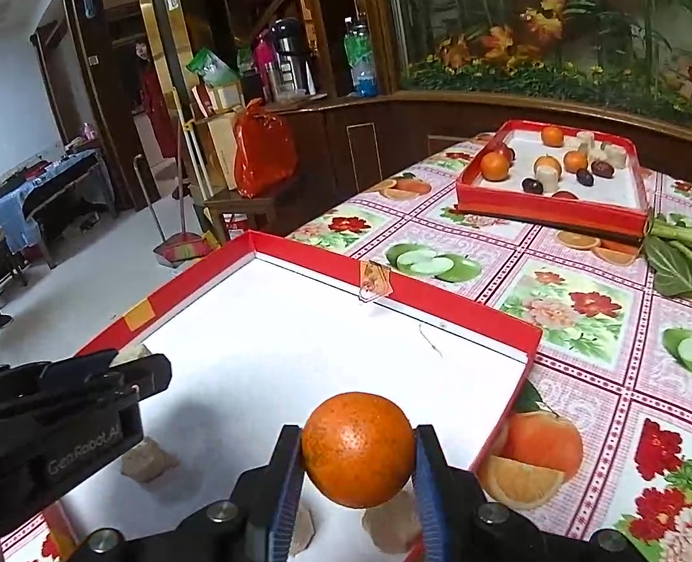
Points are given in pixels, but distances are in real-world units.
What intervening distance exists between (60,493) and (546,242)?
38.4 centimetres

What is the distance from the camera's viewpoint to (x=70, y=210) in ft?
10.494

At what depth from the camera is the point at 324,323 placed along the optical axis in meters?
0.280

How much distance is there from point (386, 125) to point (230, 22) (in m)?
1.157

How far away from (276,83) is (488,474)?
1.752 m

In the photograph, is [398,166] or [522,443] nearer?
[522,443]

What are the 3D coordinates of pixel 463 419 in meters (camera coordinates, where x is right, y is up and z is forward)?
(0.063, -0.073, 0.198)

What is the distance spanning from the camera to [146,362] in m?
0.166

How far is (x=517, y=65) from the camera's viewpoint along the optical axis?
3.482 feet

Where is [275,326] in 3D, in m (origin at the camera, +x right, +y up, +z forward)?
(-0.050, -0.032, 0.284)

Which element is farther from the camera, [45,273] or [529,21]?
[45,273]

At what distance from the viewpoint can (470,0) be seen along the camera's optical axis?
3.420ft

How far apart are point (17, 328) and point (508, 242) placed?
2.963 metres

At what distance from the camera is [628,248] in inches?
12.33

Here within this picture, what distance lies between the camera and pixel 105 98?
2816 mm

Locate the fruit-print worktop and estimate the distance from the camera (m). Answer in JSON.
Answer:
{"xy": [686, 377], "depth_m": 0.185}

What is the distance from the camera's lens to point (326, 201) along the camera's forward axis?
58.08 inches

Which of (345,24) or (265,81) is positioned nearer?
(345,24)
